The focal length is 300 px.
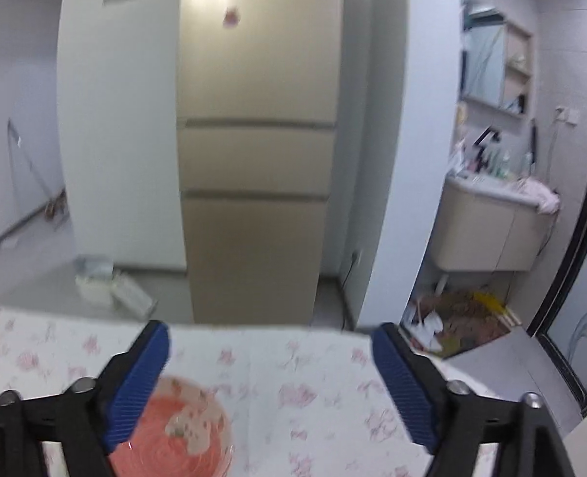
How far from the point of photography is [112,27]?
104.8cm

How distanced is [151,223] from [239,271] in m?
0.772

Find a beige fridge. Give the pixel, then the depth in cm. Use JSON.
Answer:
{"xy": [260, 138], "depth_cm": 92.9}

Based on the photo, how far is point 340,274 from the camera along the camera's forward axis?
1.745m

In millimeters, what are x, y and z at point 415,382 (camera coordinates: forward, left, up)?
(77, -37, -42)

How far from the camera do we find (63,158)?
1.333 meters

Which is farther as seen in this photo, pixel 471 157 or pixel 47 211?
pixel 47 211

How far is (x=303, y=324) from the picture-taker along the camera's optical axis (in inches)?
50.67

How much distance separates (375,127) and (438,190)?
0.392 m

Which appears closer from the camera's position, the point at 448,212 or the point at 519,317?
the point at 448,212

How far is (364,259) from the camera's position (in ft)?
4.532

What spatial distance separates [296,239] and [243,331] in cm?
68.6

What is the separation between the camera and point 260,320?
126.2 centimetres

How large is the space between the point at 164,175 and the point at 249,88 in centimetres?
82.7

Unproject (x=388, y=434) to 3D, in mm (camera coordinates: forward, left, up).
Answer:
(283, -117, -227)

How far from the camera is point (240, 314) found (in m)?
1.239

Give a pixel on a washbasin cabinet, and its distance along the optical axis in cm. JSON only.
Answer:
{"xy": [494, 230], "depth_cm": 121.0}

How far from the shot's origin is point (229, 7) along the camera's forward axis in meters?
0.723

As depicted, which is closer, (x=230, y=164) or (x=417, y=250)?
(x=230, y=164)
